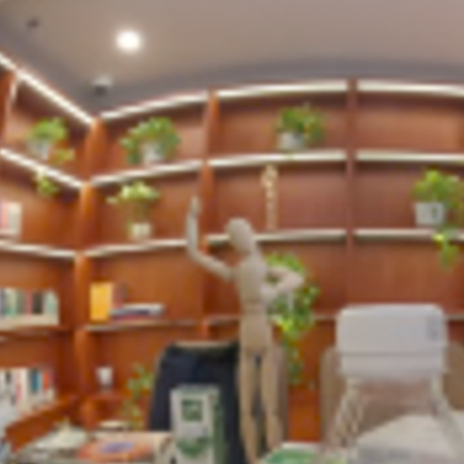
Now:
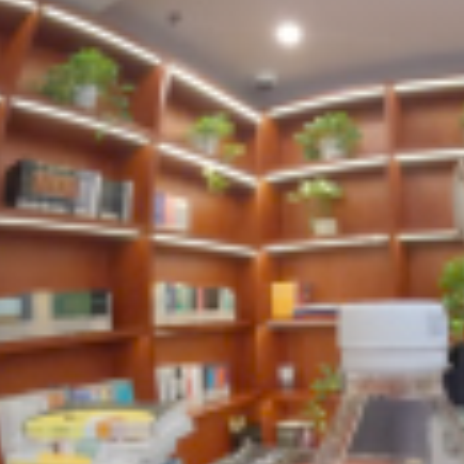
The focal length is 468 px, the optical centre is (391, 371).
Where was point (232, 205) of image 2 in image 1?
[58, 209]
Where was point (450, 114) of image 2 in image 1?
[265, 120]
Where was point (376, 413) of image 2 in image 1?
moved
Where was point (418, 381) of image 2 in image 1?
moved
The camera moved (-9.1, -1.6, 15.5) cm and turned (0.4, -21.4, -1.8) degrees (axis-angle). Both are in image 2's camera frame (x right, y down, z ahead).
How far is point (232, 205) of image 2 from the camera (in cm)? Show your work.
Same point in image 1: (58, 209)
Lens distortion: too large to triangulate
Depth ~ 251.5 cm
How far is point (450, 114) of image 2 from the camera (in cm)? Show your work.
Same point in image 1: (265, 120)
Lens distortion: too large to triangulate
Depth ~ 226.1 cm
